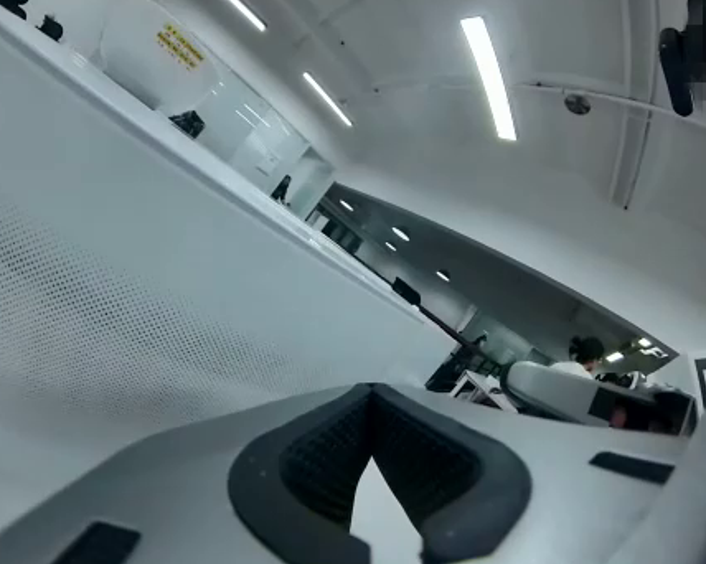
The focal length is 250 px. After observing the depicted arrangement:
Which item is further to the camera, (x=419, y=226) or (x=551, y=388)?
(x=419, y=226)

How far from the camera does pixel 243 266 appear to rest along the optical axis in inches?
5.01

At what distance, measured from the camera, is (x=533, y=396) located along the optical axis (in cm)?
14.3

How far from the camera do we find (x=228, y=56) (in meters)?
3.33

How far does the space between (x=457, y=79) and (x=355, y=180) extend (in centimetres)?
284.0

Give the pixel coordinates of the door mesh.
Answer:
[42,292]

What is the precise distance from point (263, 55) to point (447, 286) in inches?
233.58

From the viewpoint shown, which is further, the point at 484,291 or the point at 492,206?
the point at 484,291

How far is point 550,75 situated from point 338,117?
4372 mm

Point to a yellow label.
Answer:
[182,48]

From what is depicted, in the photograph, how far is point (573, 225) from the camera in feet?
7.63

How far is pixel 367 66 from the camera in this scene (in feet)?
11.47

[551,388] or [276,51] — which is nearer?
[551,388]

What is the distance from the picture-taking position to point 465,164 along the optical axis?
3471 mm

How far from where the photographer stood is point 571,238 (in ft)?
7.59

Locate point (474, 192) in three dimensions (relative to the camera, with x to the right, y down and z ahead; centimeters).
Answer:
(177.3, -131.5, 327.1)

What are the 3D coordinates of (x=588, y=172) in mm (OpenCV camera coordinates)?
(2927, -1343, 2190)

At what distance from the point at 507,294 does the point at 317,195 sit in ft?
15.41

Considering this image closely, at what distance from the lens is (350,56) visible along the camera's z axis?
3478 mm
